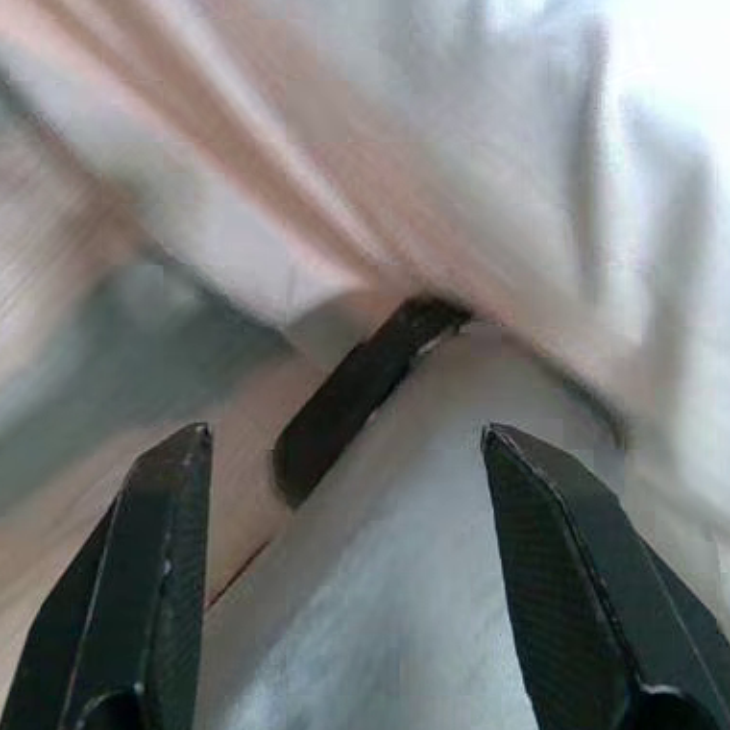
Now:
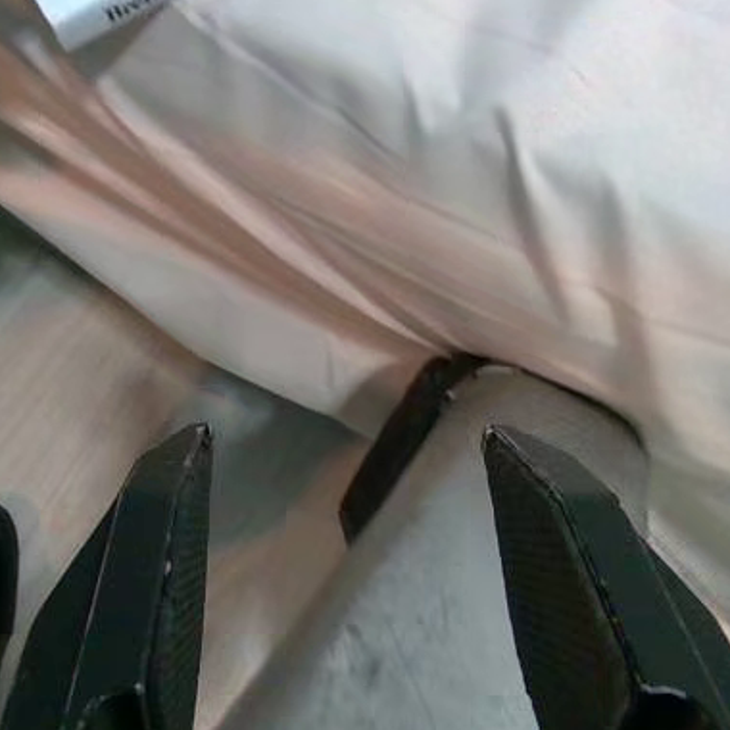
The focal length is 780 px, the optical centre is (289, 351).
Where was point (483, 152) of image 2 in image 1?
[554, 76]
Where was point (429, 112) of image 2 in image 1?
[499, 5]
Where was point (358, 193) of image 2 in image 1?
[378, 88]
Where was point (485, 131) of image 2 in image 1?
[565, 50]
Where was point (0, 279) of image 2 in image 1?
out of view
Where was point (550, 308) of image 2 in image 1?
[575, 283]
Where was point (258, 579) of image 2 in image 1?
hidden
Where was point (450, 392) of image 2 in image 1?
[427, 345]
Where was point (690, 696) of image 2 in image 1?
on the gripper
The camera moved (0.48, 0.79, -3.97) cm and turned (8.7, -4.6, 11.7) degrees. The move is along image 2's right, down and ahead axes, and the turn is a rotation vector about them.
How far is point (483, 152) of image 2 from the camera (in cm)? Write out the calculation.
Match in image 1: (554, 76)
Lens distortion: small
Corrected for the turn = (554, 76) rotated by (-8.7, 4.6, -11.7) degrees = (562, 144)
Shift in x = 562 − 483 = 79 px
Pixels from centre = 562 − 289 = 273 px
Depth = (focal length × move right − pixels from centre × move ahead) ÷ shift = (780 × 0.48 − 273 × (-3.97)) ÷ 79 = (374.4 − (-1083.81)) ÷ 79 = 1458.21 ÷ 79 = 18.5 cm
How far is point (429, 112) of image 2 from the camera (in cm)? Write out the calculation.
Match in image 1: (499, 5)
Lens distortion: small
Corrected for the turn = (499, 5) rotated by (-8.7, 4.6, -11.7) degrees = (492, 93)
Shift in x = 492 − 429 = 63 px
Pixels from centre = 492 − 289 = 203 px
Depth = (focal length × move right − pixels from centre × move ahead) ÷ shift = (780 × 0.48 − 203 × (-3.97)) ÷ 63 = (374.4 − (-805.91)) ÷ 63 = 1180.31 ÷ 63 = 18.7 cm
